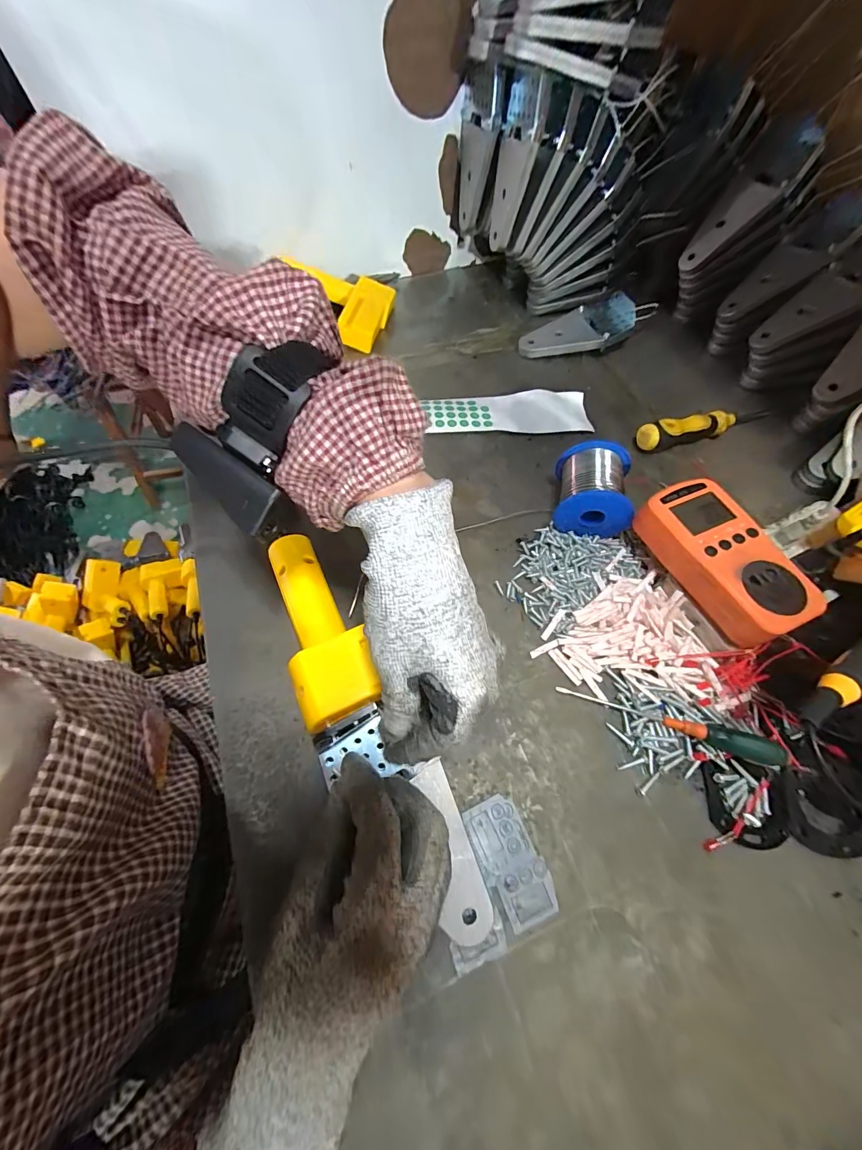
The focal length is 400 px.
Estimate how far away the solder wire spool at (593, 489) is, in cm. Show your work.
Edge pixels: (593, 439), (593, 536)
True size ≈ 8.6 cm
Size in the image = 536 - 439 = 97 px
Distance from the camera = focal length × true size / size in the image = 400 × 8.6 / 97 = 35.5 cm
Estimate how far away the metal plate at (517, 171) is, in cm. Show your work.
Edge pixels: (534, 71), (497, 252)
True size ≈ 19.8 cm
Size in the image = √((534 - 497)² + (252 - 71)²) = 185 px
Distance from the camera = focal length × true size / size in the image = 400 × 19.8 / 185 = 42.8 cm
